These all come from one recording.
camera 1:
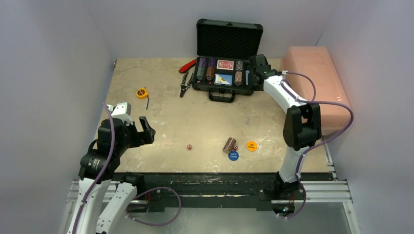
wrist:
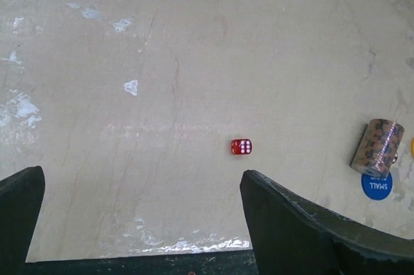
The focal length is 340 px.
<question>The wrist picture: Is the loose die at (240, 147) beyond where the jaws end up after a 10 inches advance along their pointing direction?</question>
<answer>no</answer>
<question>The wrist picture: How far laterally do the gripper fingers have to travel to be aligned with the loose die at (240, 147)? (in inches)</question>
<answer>right: 3.9 inches</answer>
